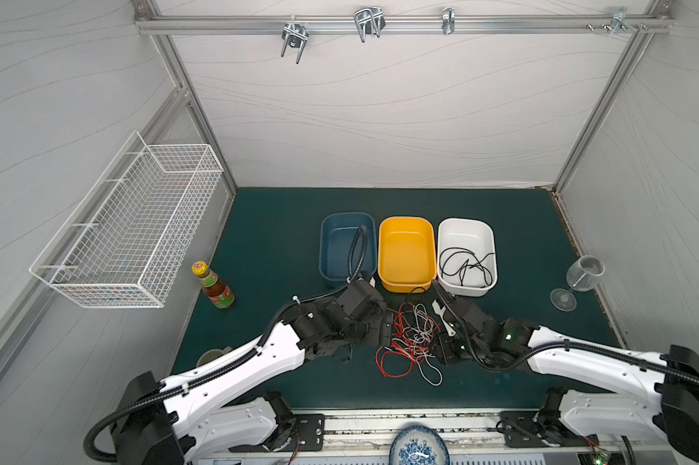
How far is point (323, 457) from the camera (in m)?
0.72
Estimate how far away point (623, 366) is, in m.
0.48
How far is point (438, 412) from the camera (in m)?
0.78
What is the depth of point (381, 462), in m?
0.72
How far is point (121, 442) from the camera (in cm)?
42.6
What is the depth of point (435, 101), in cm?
99.1
